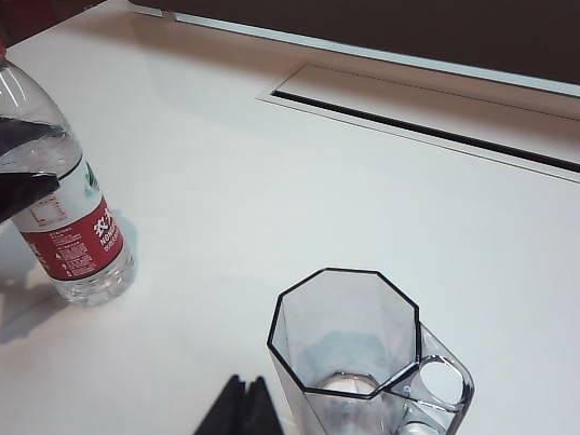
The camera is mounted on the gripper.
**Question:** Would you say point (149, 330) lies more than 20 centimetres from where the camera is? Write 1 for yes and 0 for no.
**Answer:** 1

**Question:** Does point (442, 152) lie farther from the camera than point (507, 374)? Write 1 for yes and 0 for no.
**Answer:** 1

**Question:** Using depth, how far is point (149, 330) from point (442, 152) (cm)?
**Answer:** 34.0 centimetres

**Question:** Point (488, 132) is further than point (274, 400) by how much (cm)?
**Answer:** 20.1 centimetres

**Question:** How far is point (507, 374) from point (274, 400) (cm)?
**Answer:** 15.8 centimetres

